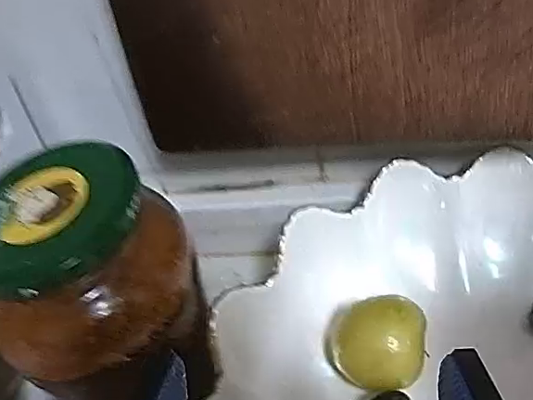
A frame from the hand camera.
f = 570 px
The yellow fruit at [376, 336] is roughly 45 mm across.
